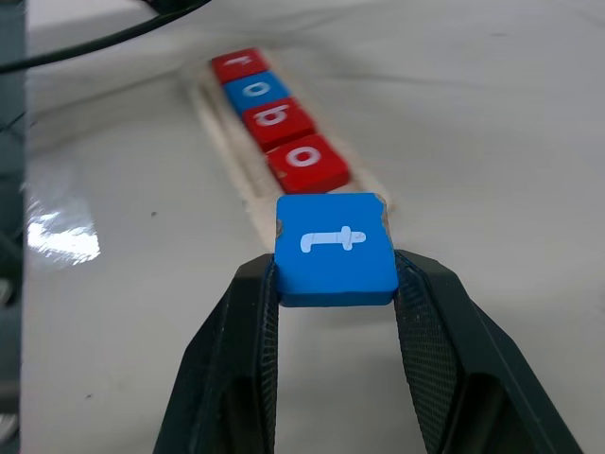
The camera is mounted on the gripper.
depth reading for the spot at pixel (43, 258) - 17 centimeters.
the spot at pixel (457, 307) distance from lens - 7 centimeters.
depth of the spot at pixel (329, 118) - 21 centimeters.
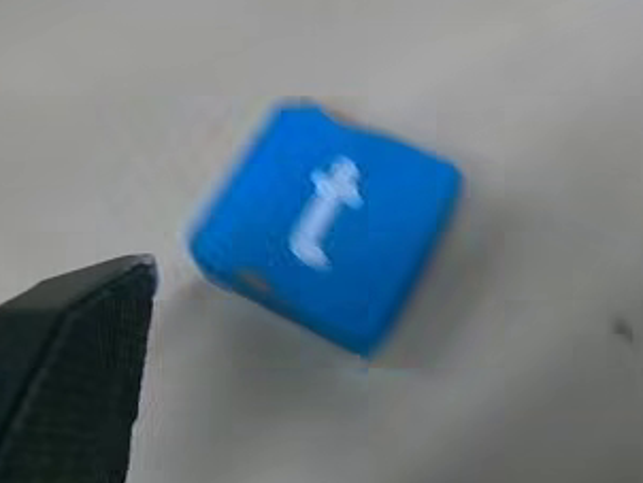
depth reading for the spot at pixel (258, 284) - 12 centimeters.
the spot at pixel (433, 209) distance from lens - 12 centimeters.
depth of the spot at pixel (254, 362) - 12 centimeters.
